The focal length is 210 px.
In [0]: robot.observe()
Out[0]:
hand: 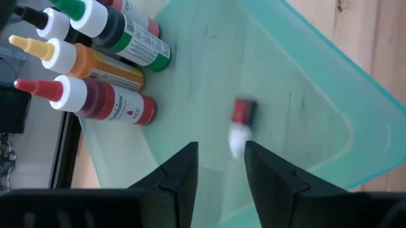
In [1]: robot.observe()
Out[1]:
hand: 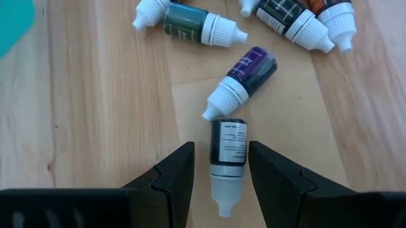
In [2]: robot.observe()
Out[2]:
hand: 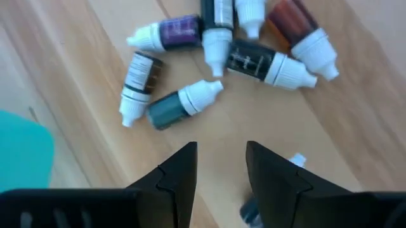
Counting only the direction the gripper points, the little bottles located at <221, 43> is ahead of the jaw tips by twenty-four millimetres.
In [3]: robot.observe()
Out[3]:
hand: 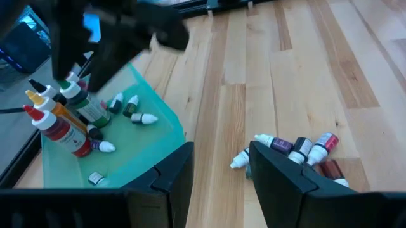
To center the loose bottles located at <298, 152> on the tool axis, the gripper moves one hundred one millimetres to the right and sixty-eight millimetres down.
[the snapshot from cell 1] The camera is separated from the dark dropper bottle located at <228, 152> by one hundred one millimetres.
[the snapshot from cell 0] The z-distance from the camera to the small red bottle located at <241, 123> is one hundred eighty-four millimetres.
